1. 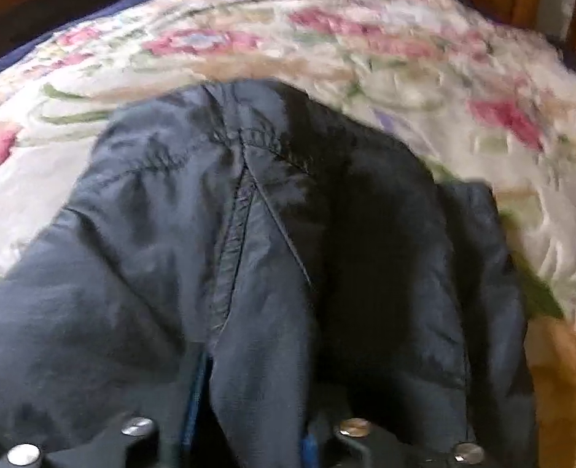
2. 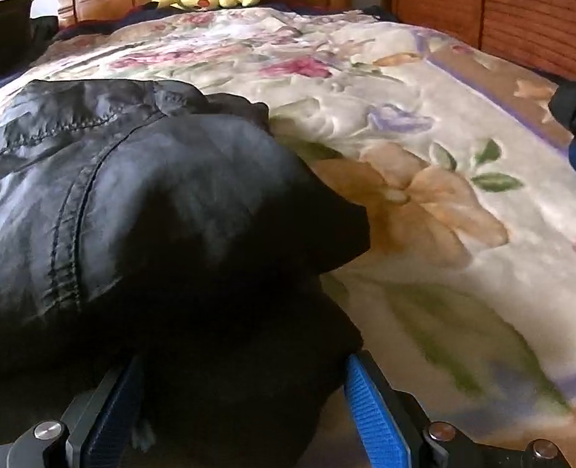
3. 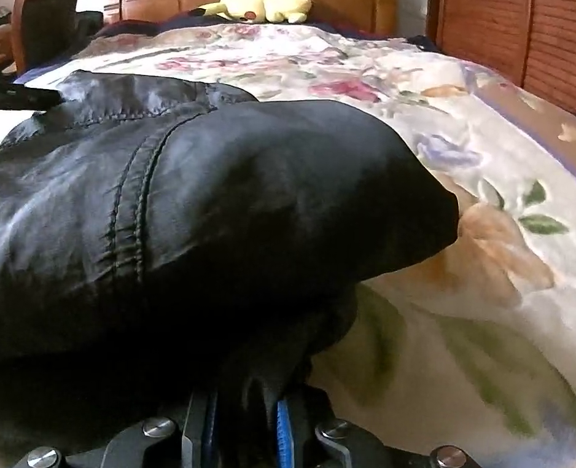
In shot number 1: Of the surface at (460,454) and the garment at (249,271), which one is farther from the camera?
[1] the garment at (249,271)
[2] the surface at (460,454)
1
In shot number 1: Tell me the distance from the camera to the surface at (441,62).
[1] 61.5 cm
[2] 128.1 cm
1
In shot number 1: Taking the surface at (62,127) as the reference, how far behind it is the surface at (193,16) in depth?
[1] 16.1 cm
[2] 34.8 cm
2
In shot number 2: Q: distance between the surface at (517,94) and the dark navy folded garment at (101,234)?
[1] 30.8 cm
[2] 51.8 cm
2
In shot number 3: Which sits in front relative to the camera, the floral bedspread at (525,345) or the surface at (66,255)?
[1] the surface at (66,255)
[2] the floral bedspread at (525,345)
1
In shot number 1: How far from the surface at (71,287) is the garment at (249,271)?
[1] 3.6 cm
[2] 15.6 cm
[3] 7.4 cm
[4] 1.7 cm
3
